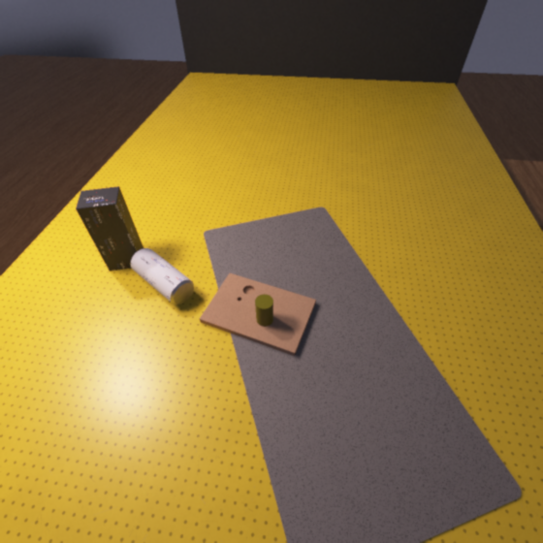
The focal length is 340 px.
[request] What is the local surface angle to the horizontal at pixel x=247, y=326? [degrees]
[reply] 0
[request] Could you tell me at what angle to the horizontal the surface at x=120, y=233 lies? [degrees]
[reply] 90
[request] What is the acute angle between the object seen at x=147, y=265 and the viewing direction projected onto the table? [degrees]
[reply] 48
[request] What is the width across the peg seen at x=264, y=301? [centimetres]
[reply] 3.0
